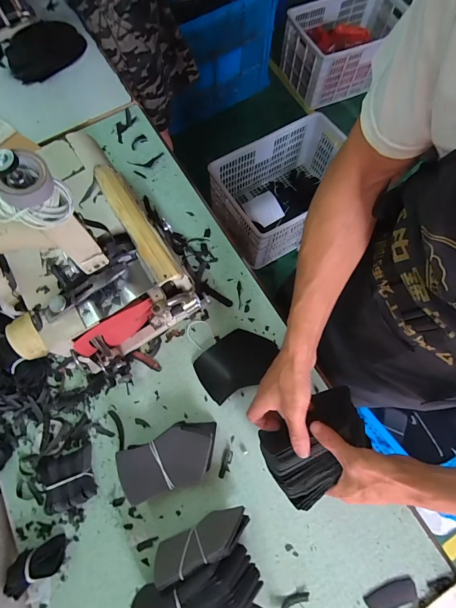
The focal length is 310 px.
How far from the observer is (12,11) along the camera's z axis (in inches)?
28.99

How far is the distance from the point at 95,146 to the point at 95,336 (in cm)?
33.4

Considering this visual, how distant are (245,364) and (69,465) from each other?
312 millimetres

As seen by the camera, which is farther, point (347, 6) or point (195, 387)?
point (347, 6)

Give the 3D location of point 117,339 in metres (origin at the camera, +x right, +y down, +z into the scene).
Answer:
(-0.194, 0.061, 0.534)

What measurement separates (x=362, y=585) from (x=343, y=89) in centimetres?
185.3

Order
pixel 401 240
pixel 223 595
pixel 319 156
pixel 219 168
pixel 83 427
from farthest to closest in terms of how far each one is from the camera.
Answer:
pixel 319 156 > pixel 219 168 > pixel 83 427 > pixel 223 595 > pixel 401 240

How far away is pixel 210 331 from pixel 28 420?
338 millimetres

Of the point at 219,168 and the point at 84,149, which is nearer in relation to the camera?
the point at 84,149

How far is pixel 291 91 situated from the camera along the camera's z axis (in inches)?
64.22

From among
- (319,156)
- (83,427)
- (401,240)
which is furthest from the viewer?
(319,156)

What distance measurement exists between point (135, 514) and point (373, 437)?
79.4cm

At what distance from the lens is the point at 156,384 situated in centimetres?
53.2

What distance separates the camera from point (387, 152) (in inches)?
11.40

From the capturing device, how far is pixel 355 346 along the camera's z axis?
51.3 cm

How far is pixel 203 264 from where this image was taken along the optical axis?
0.596m

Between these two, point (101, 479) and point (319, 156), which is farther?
point (319, 156)

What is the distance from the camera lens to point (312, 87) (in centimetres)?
149.2

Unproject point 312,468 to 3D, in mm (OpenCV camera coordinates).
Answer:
(105, 205, 402)

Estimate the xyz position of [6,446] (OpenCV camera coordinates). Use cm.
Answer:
(-35.9, 22.9, 49.4)

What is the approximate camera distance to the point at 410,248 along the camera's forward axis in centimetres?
33.0

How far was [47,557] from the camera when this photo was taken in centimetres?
42.7

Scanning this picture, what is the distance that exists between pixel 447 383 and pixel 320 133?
1263 mm
